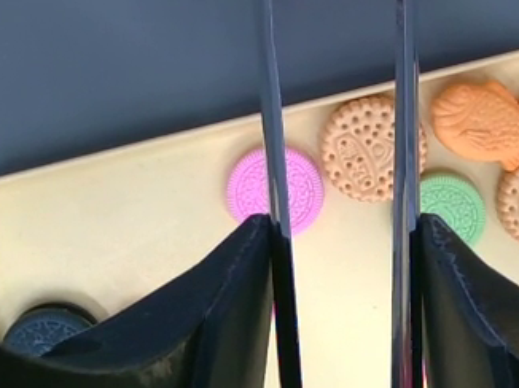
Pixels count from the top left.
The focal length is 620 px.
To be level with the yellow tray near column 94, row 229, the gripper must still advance 7.7 centimeters.
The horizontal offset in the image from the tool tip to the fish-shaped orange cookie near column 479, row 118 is 6.0 centimeters right.
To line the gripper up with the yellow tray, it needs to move 11.8 centimeters left.
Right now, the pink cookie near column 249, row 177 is 14.6 centimeters from the gripper tips.
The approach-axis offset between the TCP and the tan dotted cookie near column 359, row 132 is 10.5 centimeters.
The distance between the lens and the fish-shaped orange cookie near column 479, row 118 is 27.6 centimeters.
